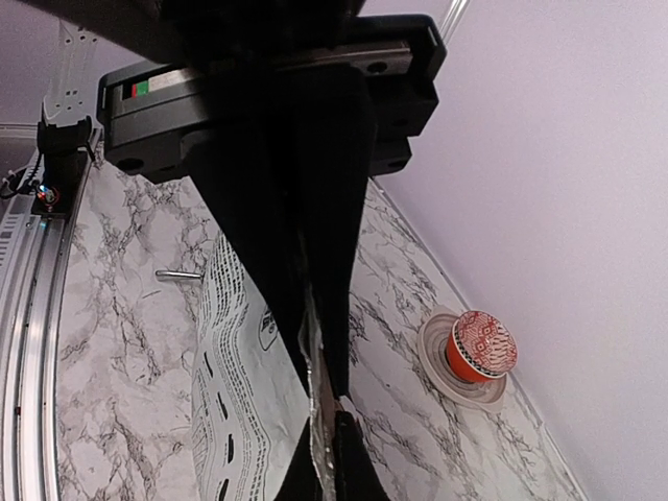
**Question:** Is point (590,156) or is point (357,85) the farther one from the camera?
**Answer:** Point (590,156) lies farther out.

**Question:** In three-dimensional space, how far apart are point (590,156) and point (524,97)? Measure in centimetres.
**Answer:** The distance is about 19.6 cm.

**Question:** Who's closer to the camera, point (611,338) or point (524,97)?
**Answer:** Point (611,338), by the look of it.

**Question:** How far off is point (572,364) from whoever took this picture? Measure in centimetres.
**Answer:** I'd estimate 51.6 cm.

